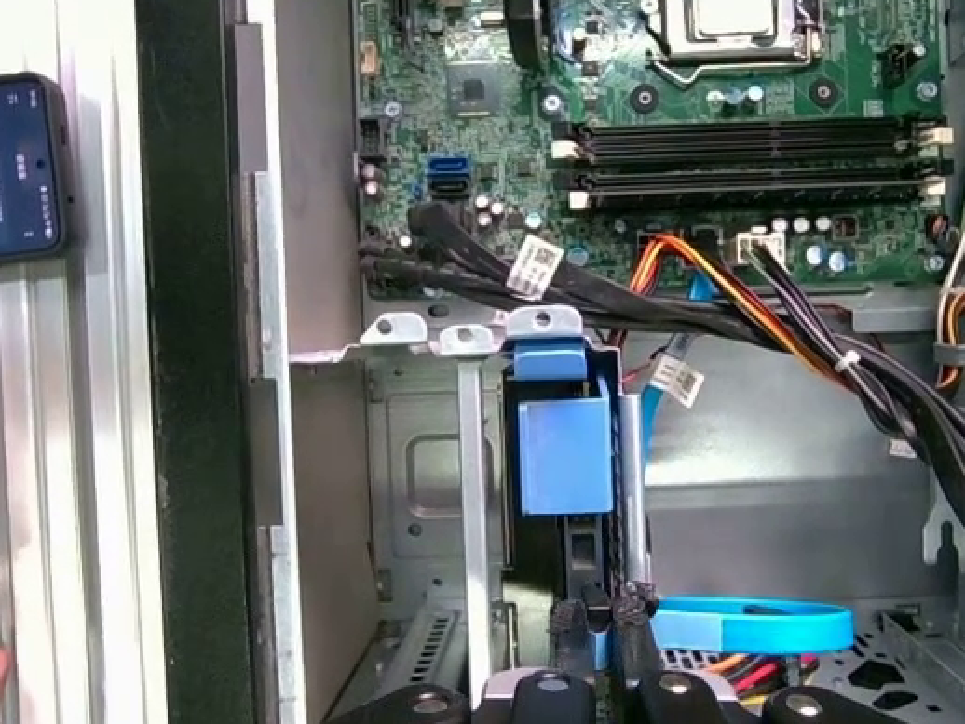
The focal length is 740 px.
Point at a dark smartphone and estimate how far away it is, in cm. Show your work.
Position in the image: (6, 170)
Edge pixels: (14, 75), (14, 261)
Size in the image = 261 - 75 = 186 px
Actual size ~ 8.0 cm
Distance = focal length * actual size / size in the image = 740 * 8.0 / 186 = 31.8 cm
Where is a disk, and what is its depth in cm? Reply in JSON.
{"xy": [569, 469], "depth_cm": 16.3}
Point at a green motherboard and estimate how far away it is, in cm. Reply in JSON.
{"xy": [705, 58], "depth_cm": 30.4}
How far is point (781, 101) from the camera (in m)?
0.31
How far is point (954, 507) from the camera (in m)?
0.21
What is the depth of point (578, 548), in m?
0.17
